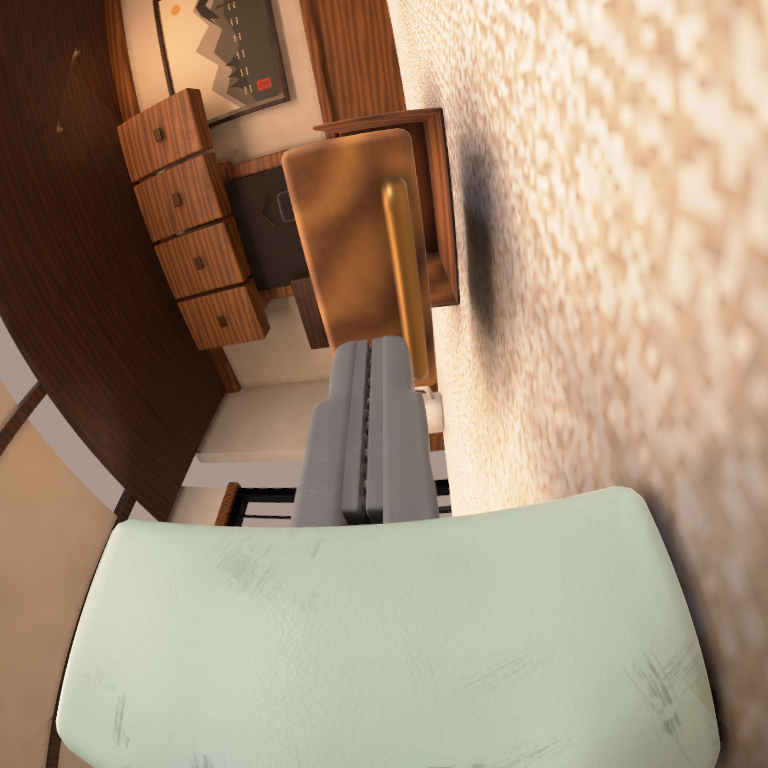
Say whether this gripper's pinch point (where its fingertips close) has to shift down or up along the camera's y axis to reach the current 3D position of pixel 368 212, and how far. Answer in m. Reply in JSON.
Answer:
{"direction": "up", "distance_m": 0.035}

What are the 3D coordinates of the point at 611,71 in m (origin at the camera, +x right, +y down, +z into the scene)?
(0.032, -0.043, 0.027)

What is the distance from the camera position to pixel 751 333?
0.02m

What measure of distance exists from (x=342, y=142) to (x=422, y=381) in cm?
10.4

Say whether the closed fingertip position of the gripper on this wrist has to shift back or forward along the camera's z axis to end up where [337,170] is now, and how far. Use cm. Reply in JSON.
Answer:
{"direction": "back", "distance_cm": 3.2}

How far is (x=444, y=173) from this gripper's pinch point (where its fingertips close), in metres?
0.14

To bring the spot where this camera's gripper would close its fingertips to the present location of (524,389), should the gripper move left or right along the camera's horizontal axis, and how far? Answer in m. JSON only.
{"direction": "right", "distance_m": 0.049}

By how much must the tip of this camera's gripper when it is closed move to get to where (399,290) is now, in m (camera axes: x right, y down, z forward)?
(0.008, -0.007, -0.022)

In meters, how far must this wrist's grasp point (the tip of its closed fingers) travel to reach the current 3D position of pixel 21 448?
2.30

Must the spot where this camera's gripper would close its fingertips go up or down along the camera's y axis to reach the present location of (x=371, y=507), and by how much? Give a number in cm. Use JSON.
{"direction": "down", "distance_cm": 4.6}

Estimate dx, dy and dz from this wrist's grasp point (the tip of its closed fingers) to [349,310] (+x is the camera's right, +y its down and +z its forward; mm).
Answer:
(-10, -5, 3)

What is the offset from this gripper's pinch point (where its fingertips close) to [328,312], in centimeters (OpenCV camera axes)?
(-1.9, -0.5, 0.3)

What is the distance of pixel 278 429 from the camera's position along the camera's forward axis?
118.52 inches

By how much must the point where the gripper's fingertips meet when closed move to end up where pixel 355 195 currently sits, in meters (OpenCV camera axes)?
(-0.006, -0.040, -0.026)

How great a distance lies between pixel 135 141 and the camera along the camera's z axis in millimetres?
1602

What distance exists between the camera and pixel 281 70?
1.67 meters

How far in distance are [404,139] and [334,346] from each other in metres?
0.09

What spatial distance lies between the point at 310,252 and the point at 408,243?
1.58 inches

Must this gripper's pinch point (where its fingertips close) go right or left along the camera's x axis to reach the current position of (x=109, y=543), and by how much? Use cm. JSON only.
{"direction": "left", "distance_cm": 4.3}

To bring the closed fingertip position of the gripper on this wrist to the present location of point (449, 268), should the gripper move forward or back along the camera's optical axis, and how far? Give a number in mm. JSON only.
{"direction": "forward", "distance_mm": 129}
